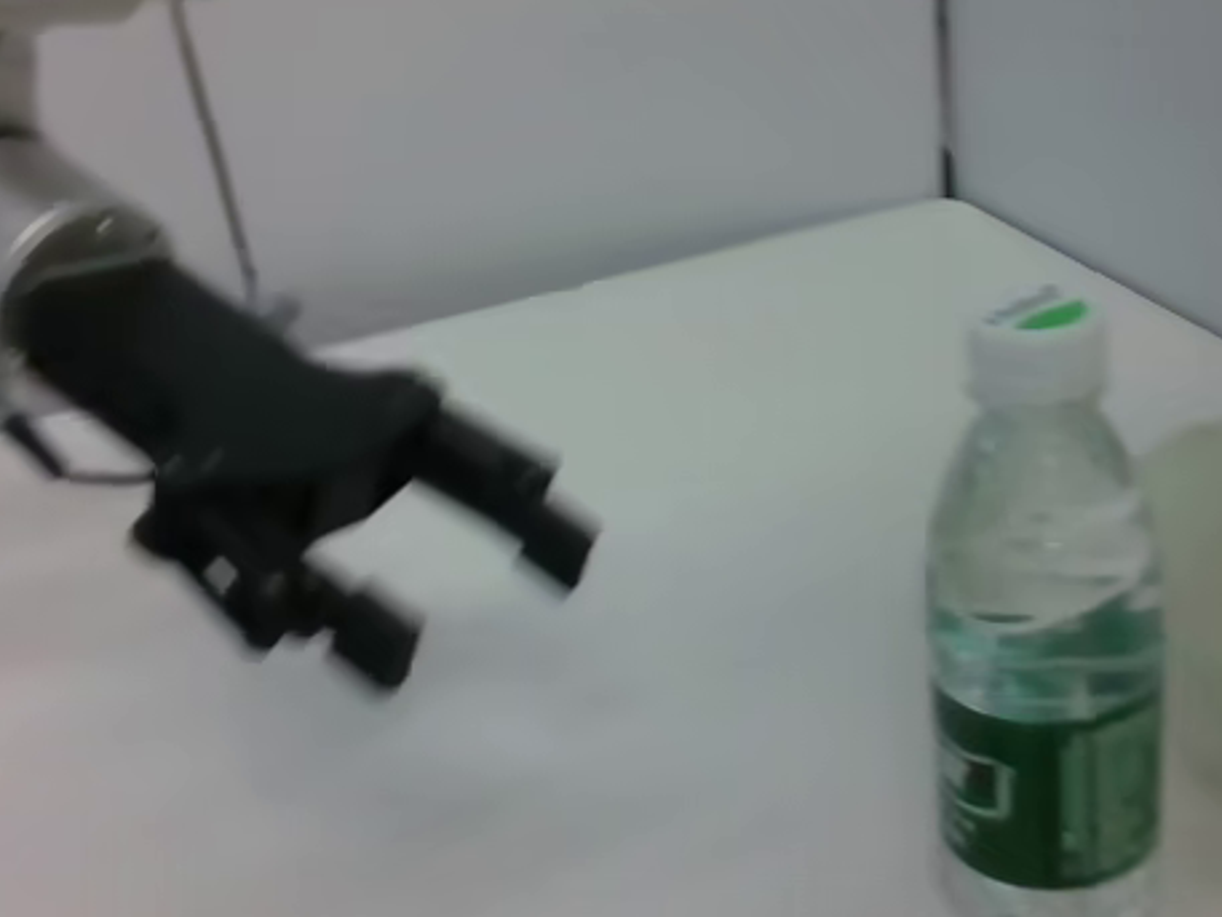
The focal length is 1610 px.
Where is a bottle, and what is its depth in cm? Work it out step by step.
Location: (1044, 634)
Endpoints: (926, 624), (1161, 624)
Span in pixels = 1161 - 926 = 235 px
Real span ≈ 5.7 cm
Depth = focal length × real span / span in pixels = 1610 × 5.7 / 235 = 39.1 cm
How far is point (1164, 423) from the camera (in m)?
0.696
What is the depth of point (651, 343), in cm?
83.3
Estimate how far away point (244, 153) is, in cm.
83.6
